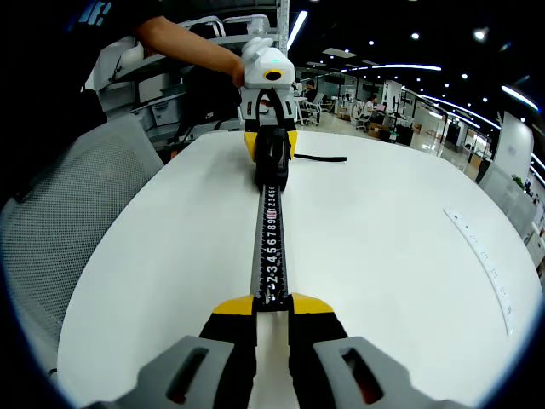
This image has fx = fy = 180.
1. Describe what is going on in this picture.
A gripper with black and yellow tips is at one end of a black tape with white numbers, stretched over a white table. A person's hand is on a white and yellow device at the far end. Behind the table is a large office with a dark ceiling, bright strip lights, chairs and a few people.
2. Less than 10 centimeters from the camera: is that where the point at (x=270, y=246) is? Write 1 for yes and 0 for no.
0
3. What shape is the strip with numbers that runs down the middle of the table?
It is long, straight and narrow.
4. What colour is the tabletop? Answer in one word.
White
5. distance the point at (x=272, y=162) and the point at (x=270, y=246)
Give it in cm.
11.6 centimeters.
